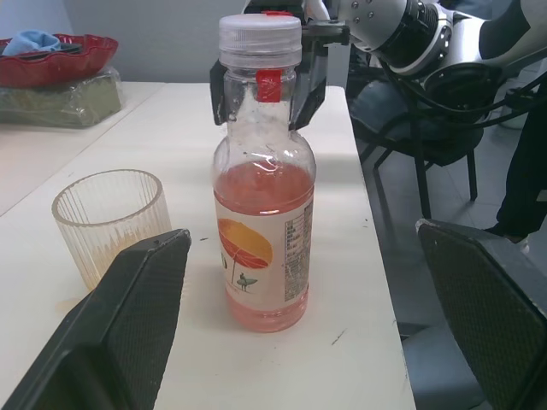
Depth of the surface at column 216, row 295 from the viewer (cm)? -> 26.5 cm, roughly.
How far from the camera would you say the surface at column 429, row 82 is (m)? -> Roughly 0.317 m from the viewpoint.
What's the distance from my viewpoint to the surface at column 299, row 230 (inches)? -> It's 7.5 in away.
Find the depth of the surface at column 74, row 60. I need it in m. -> Somewhere near 0.499 m.
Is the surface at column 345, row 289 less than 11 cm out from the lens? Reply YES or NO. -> NO
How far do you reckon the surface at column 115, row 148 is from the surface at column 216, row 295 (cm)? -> It comes to 32.0 cm.
